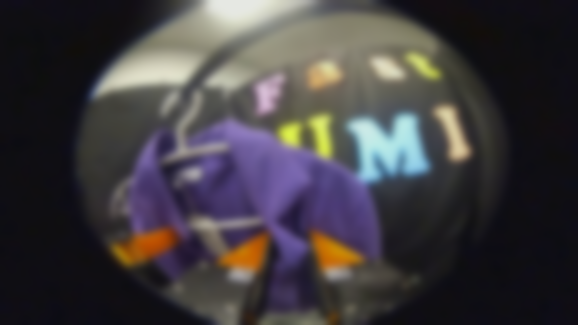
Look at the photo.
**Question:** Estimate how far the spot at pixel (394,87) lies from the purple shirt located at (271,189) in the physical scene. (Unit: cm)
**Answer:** 80.9 cm

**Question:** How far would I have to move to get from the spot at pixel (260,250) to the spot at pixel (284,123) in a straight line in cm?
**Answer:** 81.7 cm

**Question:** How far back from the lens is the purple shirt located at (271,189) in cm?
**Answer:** 10.7 cm

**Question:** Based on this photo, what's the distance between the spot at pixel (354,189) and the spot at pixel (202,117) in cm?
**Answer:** 143.2 cm

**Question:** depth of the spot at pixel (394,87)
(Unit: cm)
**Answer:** 48.1 cm

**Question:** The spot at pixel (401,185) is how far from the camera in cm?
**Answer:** 48.7 cm

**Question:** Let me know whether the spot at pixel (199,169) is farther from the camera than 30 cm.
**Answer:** no

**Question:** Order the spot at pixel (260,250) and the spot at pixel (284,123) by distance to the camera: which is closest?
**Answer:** the spot at pixel (260,250)

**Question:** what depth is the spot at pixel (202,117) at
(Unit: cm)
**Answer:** 110.7 cm

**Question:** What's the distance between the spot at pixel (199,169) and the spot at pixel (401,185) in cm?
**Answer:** 68.3 cm

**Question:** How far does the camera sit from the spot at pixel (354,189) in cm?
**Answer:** 12.6 cm

